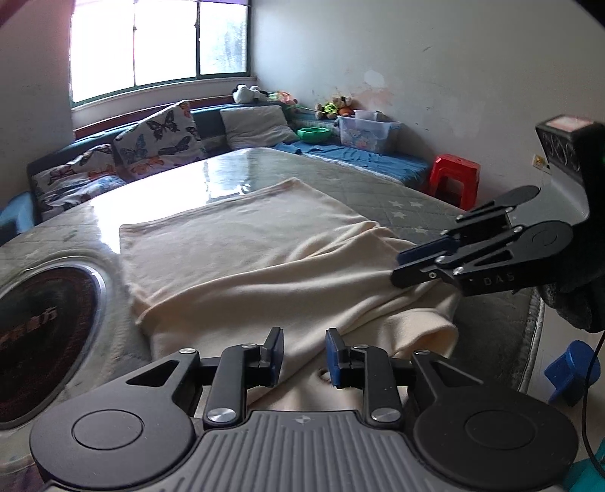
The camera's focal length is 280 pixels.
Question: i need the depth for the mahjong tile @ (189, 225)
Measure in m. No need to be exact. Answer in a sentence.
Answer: I can't find the mahjong tile in this picture.

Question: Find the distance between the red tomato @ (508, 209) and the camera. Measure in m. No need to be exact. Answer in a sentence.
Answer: There isn't a red tomato in this view.

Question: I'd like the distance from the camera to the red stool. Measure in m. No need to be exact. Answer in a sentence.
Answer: The depth is 1.4 m.

